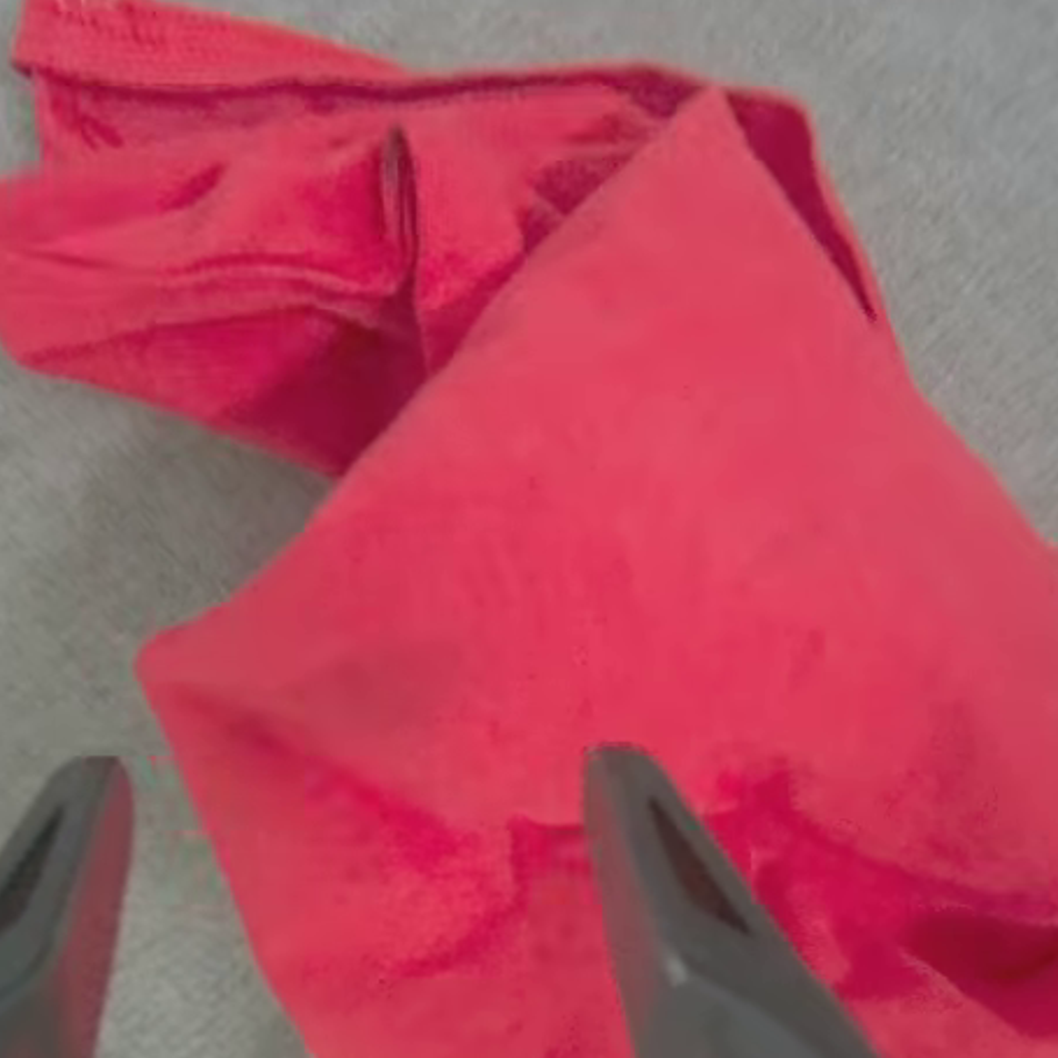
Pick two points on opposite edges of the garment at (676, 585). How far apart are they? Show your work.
Real size ≈ 11.4 cm
Edges: (196, 810), (969, 448)
Size in the image = sqrt((969 - 196)^2 + (810 - 448)^2) = 854 px
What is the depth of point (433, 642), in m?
0.139
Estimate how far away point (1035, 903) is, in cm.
14.1
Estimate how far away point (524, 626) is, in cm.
13.8
